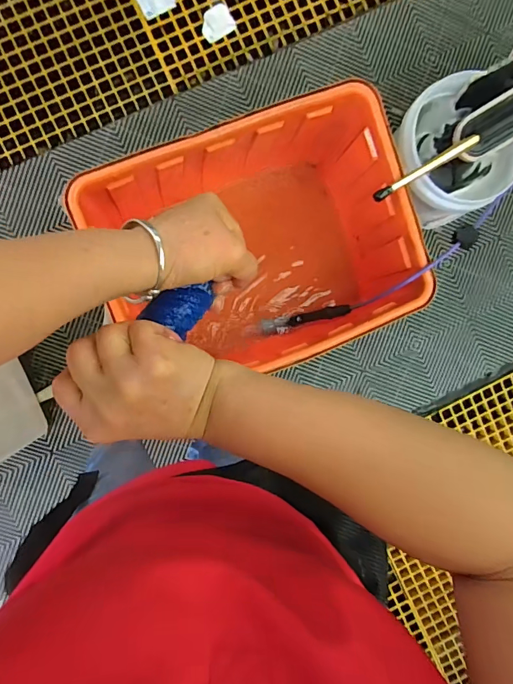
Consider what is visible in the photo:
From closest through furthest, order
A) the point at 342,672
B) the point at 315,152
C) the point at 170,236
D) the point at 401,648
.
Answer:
the point at 342,672 → the point at 401,648 → the point at 170,236 → the point at 315,152

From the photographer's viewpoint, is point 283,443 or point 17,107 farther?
point 17,107

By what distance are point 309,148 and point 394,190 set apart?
1.037ft

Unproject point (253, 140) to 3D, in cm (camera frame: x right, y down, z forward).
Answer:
(-1.2, -48.6, 108.6)

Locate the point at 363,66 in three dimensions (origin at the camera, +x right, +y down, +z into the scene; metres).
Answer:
(0.322, -0.832, 1.395)

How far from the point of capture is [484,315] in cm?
148.3

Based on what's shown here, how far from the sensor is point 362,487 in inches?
9.93

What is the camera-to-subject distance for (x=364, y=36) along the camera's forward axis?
4.595ft

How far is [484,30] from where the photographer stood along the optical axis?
4.709ft

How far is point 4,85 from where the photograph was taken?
4.131 feet

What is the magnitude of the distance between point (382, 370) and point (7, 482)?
1230 mm

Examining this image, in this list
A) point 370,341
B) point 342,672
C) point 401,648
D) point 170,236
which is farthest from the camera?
point 370,341

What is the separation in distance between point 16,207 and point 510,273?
1.574m

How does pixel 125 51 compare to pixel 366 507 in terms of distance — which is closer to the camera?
pixel 366 507

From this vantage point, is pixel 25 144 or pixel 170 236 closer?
pixel 170 236

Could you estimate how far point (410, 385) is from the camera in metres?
1.457

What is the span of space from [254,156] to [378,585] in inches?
41.87

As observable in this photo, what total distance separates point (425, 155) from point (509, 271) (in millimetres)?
598

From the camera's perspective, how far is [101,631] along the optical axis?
185mm

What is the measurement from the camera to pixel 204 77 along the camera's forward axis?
134.1cm

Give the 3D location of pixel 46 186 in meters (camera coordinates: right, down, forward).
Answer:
(-0.620, -0.446, 1.253)

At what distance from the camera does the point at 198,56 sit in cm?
133.9

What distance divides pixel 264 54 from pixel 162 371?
1434mm
